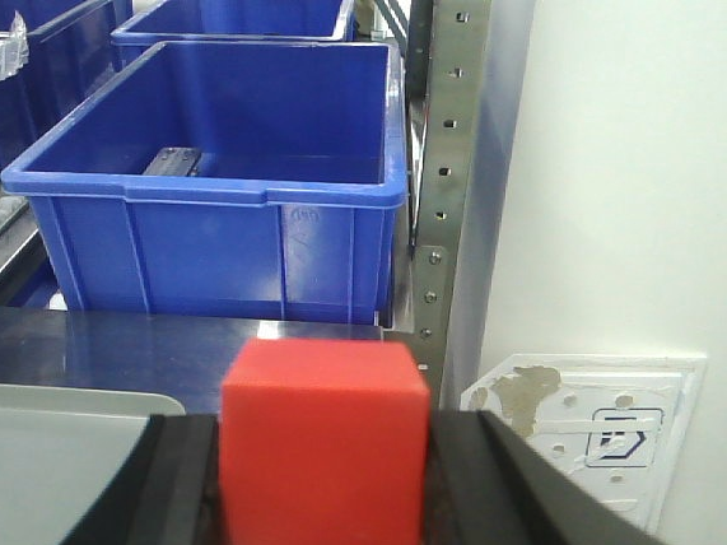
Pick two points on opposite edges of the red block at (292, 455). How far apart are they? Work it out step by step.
True size: about 3.2 cm
Endpoints: (219, 451), (425, 463)
Size in pixels = sqrt((425 - 219)^2 + (463 - 451)^2) = 206 px
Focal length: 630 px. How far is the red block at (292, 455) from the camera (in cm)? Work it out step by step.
Depth = focal length * true size / size in pixels = 630 * 3.2 / 206 = 9.8 cm
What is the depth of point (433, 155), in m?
0.637
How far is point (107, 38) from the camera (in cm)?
118.4
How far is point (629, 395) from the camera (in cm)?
81.6
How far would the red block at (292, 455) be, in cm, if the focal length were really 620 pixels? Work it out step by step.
Depth = focal length * true size / size in pixels = 620 * 3.2 / 206 = 9.6 cm
